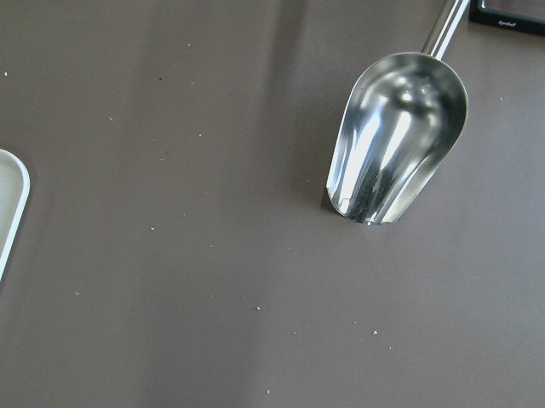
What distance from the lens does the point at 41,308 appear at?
34.5 cm

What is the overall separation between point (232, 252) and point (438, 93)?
224mm

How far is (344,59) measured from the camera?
1.243 feet

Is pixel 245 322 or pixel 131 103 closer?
pixel 245 322

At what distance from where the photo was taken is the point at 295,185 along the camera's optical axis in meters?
0.360

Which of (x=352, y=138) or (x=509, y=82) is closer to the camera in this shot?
(x=352, y=138)

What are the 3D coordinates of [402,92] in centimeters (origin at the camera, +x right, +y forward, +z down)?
(11.2, 34.3, -9.6)

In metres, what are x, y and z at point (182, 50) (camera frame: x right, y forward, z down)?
(-0.088, 0.381, -0.148)

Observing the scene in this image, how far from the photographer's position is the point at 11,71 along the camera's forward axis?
37.9cm

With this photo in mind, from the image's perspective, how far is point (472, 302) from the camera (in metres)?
0.344

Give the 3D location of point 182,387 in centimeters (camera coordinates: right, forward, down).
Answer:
(-7.7, 33.5, 15.7)

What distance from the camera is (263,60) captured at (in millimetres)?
379

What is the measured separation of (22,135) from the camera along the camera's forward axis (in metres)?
0.369

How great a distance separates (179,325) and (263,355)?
0.255 feet

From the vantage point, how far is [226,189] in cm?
36.0

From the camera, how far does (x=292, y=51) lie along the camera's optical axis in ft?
1.247

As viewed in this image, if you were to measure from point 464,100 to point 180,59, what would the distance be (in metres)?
0.258

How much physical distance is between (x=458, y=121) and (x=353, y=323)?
19.2cm

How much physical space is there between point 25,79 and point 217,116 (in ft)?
0.624

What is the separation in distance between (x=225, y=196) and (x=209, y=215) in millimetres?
22

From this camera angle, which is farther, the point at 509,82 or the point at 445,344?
the point at 509,82
